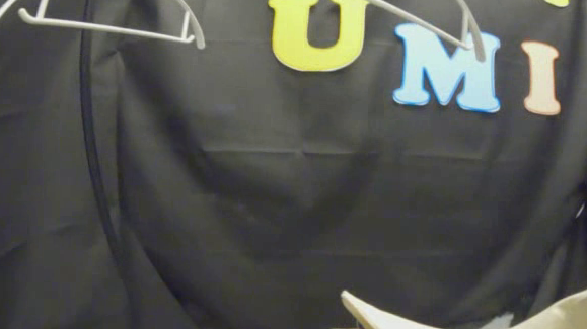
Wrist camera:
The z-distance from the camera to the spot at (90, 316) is 750 millimeters.
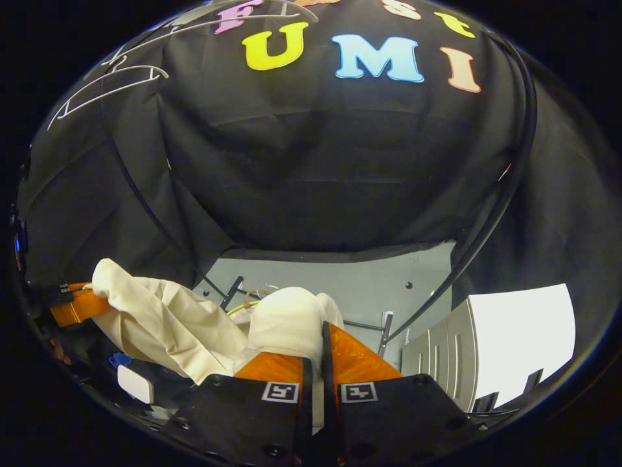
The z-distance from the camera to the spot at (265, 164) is 835 millimeters.
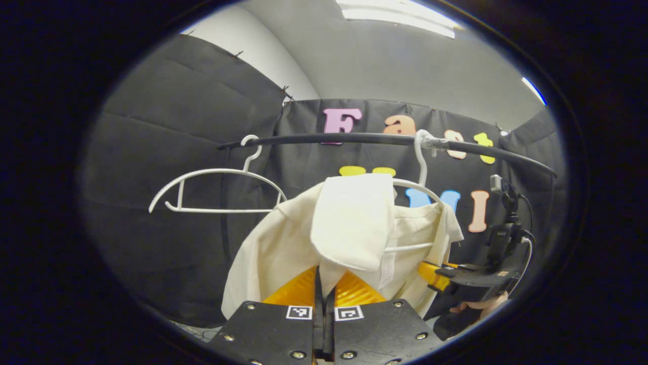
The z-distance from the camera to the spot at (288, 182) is 1033 millimeters.
